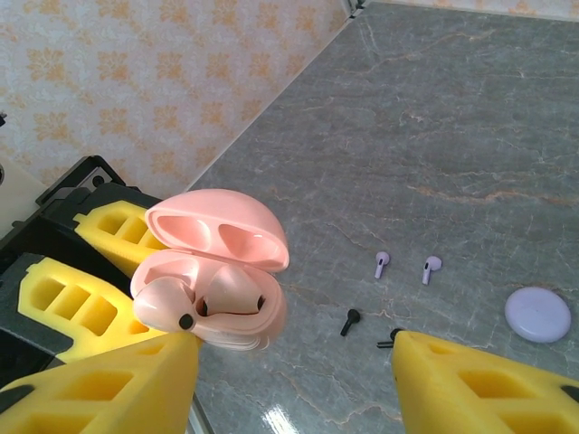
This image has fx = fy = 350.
### How far should I advance the hand so its fingertips are level with the earbud at pixel (432,264)? Measure in centimetres.
25.6 centimetres.

### In a straight line, how far is the pink case at pixel (226,240) from the fingertips? Measure in centimetres.
3.9 centimetres.

### My fingers vs the earbud at pixel (432,264): how far apart, left to right? Measure in centimetres.
Right 15.3 centimetres.

